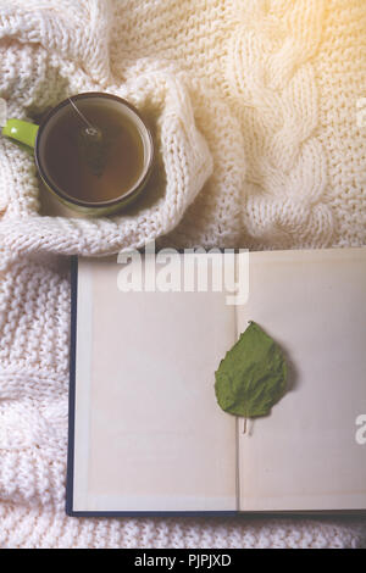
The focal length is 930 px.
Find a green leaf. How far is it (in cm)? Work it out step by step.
Position in the image: (251, 374)
Edge pixels: (239, 415), (262, 330)
Size in pixels = sqrt((262 - 239)**2 + (415 - 330)**2) = 88 px
Real size ~ 6.7 cm
Distance = focal length * real size / size in pixels = 930 * 6.7 / 88 = 70.8 cm
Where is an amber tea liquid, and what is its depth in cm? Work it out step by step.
Position in the image: (92, 153)
Edge pixels: (51, 118), (134, 184)
Size in pixels = sqrt((134 - 51)**2 + (184 - 118)**2) = 106 px
Real size ~ 8.4 cm
Distance = focal length * real size / size in pixels = 930 * 8.4 / 106 = 73.7 cm
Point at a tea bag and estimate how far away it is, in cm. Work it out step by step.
Position in the image: (93, 143)
Edge pixels: (71, 98), (101, 174)
Size in pixels = sqrt((101 - 71)**2 + (174 - 98)**2) = 82 px
Real size ~ 6.6 cm
Distance = focal length * real size / size in pixels = 930 * 6.6 / 82 = 74.9 cm
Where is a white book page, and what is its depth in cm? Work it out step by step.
Position in the image: (149, 399)
Edge pixels: (115, 260), (164, 508)
Size in pixels = sqrt((164 - 115)**2 + (508 - 260)**2) = 253 px
Real size ~ 20.0 cm
Distance = focal length * real size / size in pixels = 930 * 20.0 / 253 = 73.5 cm
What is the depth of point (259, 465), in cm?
72.3
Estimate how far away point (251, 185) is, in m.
0.778
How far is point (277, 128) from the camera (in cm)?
77.8
